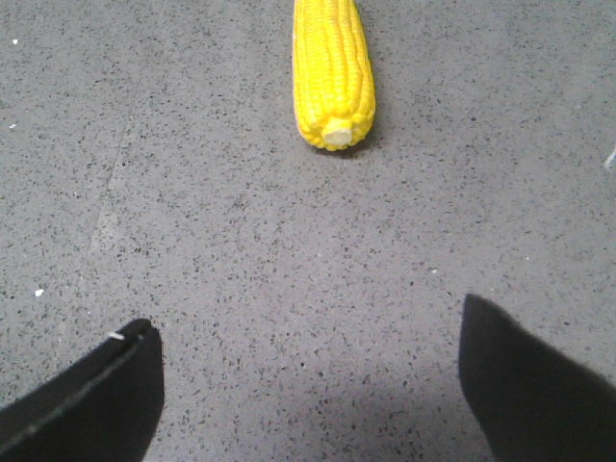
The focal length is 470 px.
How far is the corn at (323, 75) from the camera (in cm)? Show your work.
Real span ≈ 4.9 cm
Endpoints: (294, 76), (372, 74)
Apparent span = √((372 - 294)² + (76 - 74)²) = 78 px
Depth = focal length · real span / apparent span = 470 · 4.9 / 78 = 29.5 cm
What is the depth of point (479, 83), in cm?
34.2
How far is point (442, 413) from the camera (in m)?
0.228
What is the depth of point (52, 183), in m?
0.303
